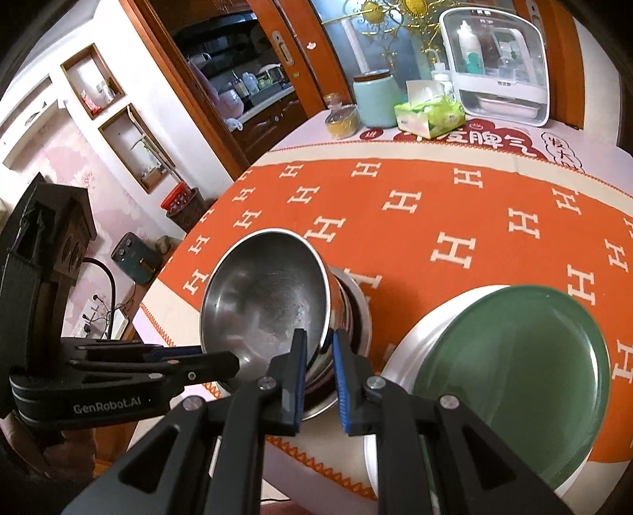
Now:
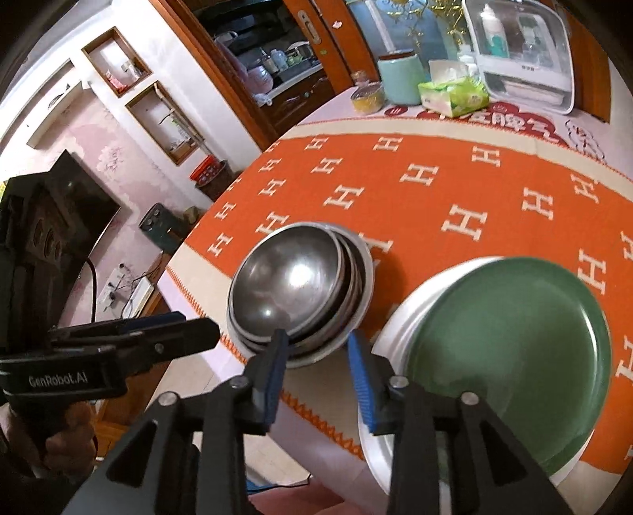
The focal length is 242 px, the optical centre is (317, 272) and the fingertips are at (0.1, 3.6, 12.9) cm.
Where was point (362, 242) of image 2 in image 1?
[350, 278]
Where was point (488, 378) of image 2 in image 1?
[493, 401]
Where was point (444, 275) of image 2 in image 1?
[441, 310]
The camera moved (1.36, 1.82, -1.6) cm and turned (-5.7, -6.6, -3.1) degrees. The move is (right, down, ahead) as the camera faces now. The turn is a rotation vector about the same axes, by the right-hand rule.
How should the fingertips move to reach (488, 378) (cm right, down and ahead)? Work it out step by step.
Same point in image 1: (493, 401)
Lens distortion: too large to triangulate
Depth by eye ~ 12.6 cm
Right of the camera ~ 11.9 cm
Down from the camera ~ 7.4 cm
From the fingertips = (right, down, depth) - fingertips = (11.9, 7.4, 12.6) - (0.1, 3.6, 12.9) = (11.8, 3.8, -0.3) cm
Would the fingertips close on that exact spot? no
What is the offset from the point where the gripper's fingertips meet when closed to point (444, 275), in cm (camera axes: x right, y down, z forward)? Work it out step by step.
Same point in image 1: (441, 310)
Lens distortion: noticeable, but triangulation still works here
Without the rotation = (441, 310) rotated by (5.7, 6.6, 3.1) degrees = (475, 295)
Shift in x = 475 - 444 = 31 px
Pixels from centre = 475 - 317 = 158 px
Depth = (focal length * move right - pixels from centre * move ahead) / shift = (242 * 1.36 - 158 * (-1.6)) / 31 = (329.12 - (-252.8)) / 31 = 581.92 / 31 = 18.8 cm
Right of the camera ~ 10.9 cm
Down from the camera ~ 0.2 cm
From the fingertips = (right, down, depth) - fingertips = (10.9, 0.2, 18.8) - (0.1, 3.6, 12.9) = (10.8, -3.4, 5.9) cm
Would the fingertips close on that exact spot? no
